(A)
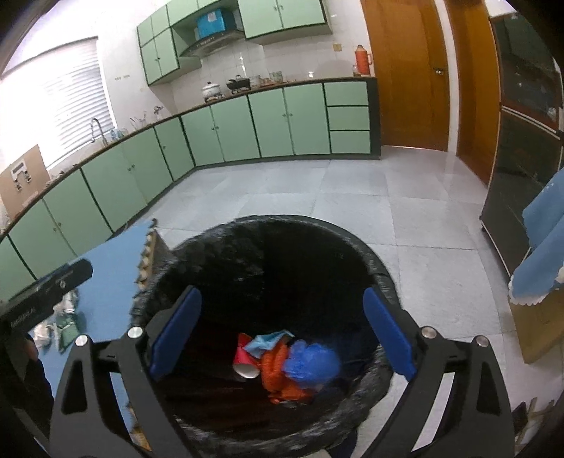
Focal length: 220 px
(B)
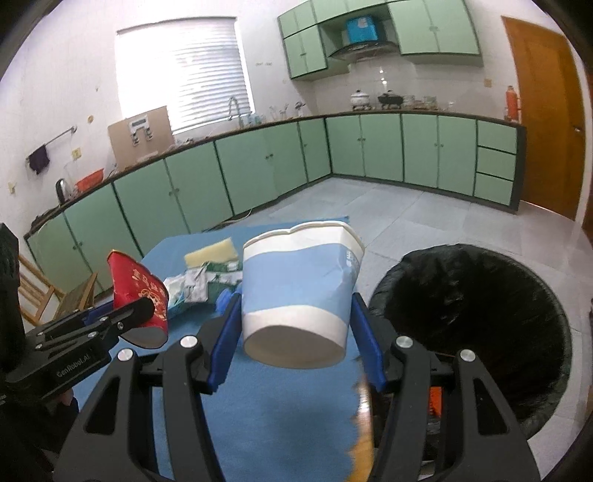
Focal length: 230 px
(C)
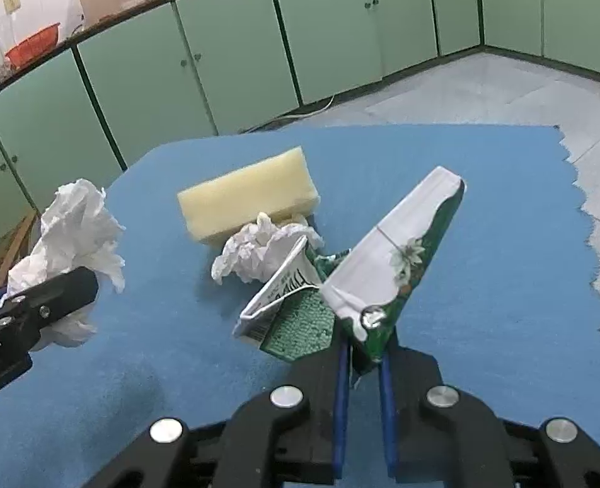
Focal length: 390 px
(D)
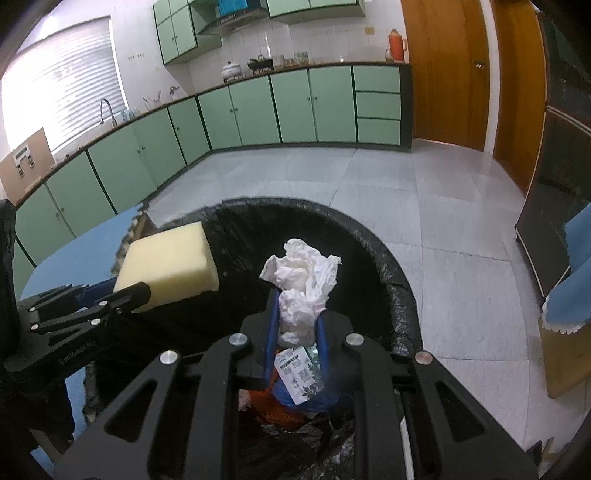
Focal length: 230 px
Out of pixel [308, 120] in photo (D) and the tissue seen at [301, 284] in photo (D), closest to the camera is the tissue seen at [301, 284] in photo (D).
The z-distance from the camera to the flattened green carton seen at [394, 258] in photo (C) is 0.1 meters.
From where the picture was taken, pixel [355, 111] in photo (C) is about 1.7 meters away.
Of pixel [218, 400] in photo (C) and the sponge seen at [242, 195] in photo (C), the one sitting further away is the sponge seen at [242, 195] in photo (C).
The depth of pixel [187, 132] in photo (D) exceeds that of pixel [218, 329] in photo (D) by 1.6 meters.
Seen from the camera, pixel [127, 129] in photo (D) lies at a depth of 1.3 meters.
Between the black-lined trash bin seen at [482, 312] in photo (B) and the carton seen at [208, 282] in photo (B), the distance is 0.5 meters.
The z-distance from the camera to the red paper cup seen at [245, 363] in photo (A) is 0.3 meters.
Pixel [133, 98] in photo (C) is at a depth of 1.4 meters.
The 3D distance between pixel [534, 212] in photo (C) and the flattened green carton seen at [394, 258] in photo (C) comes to 0.2 meters.
